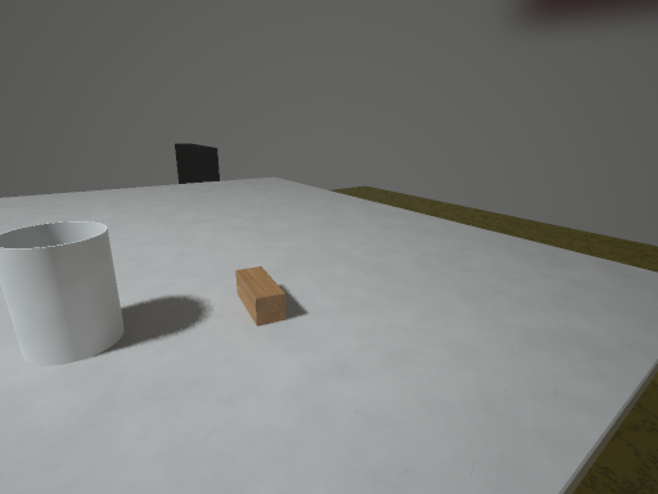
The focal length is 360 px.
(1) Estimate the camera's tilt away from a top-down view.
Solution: 71 deg
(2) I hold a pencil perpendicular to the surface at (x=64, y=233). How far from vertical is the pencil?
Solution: 90 deg
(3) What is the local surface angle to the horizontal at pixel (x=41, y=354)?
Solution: 89 deg
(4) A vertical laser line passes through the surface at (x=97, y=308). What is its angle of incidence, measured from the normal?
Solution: 89 deg
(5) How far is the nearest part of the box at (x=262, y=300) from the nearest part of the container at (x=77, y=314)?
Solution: 0.157 meters
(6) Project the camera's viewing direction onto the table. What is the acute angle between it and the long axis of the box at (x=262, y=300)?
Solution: 27 deg
